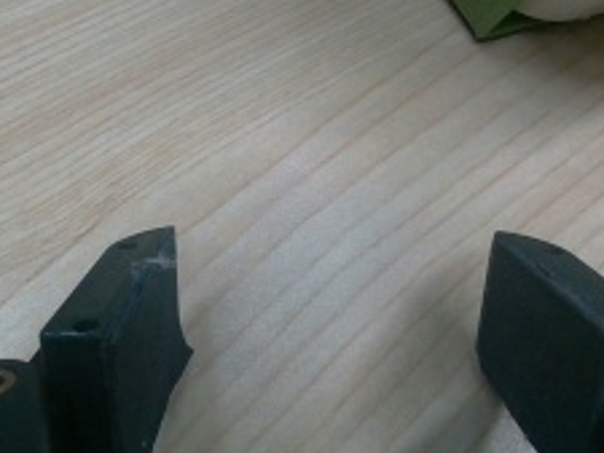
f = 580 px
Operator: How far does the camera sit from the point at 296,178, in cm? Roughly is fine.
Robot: Around 13 cm.
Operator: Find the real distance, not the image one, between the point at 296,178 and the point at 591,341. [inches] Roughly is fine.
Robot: Roughly 3 in in a straight line.
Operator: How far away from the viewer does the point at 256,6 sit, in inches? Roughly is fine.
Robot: About 6 in.
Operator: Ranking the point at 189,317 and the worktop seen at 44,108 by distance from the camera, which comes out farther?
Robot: The worktop seen at 44,108, it's more distant.
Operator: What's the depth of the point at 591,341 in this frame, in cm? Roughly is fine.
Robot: About 7 cm from the camera.
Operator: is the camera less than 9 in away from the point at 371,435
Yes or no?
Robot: yes
